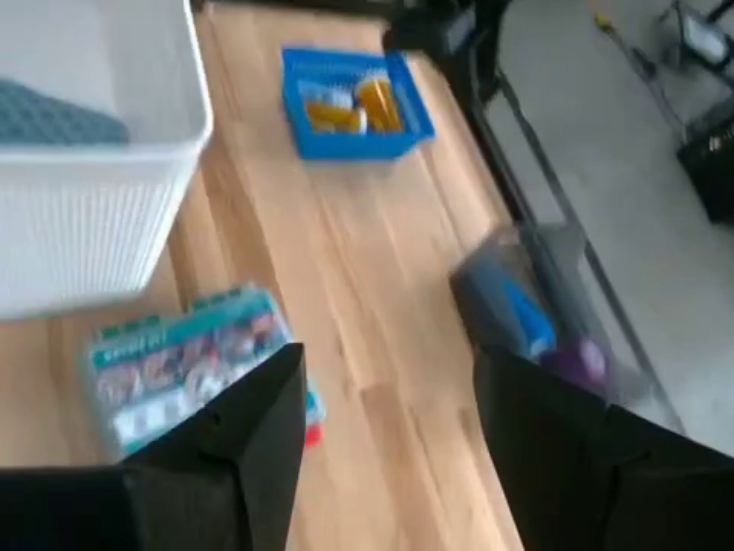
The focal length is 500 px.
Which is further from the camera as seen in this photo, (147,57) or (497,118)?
(497,118)

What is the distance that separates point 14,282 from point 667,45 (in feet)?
12.99

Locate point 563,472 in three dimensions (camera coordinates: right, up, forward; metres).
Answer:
(0.028, -0.029, 0.073)

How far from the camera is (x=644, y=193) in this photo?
2.45 meters

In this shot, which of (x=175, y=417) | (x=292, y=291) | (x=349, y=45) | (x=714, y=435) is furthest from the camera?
(x=714, y=435)

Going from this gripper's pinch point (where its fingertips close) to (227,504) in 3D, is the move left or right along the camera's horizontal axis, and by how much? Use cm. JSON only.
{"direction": "left", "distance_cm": 2.3}

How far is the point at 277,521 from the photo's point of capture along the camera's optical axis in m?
0.08

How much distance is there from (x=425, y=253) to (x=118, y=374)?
0.33 meters

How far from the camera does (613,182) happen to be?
7.797ft

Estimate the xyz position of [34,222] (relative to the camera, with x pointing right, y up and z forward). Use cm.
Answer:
(-16.6, 2.6, 24.2)

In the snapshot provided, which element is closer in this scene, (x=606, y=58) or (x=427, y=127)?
(x=427, y=127)

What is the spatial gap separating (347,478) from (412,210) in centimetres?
29.3

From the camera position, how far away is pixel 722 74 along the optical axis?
3.05m

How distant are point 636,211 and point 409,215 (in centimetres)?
217.7

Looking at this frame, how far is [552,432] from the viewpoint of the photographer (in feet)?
0.25

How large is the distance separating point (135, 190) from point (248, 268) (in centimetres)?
21.4

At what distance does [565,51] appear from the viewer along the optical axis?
269.4 centimetres

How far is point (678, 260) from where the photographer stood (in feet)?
7.65

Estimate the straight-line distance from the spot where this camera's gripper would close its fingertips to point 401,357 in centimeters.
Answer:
37.6

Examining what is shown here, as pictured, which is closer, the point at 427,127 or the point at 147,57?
the point at 147,57

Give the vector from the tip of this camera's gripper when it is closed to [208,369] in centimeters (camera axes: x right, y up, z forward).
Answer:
(-12.0, -4.8, 24.2)

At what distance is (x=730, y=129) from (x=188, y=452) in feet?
10.32

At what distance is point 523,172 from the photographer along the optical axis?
6.950 ft

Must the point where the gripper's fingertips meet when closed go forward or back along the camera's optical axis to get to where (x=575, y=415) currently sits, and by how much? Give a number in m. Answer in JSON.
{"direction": "back", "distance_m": 0.037}

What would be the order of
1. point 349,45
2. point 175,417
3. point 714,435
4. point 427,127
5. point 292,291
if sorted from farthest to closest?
point 714,435, point 349,45, point 427,127, point 292,291, point 175,417

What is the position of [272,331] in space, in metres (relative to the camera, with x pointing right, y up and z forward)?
(-0.073, -0.043, 0.384)

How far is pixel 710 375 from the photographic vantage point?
6.834 ft
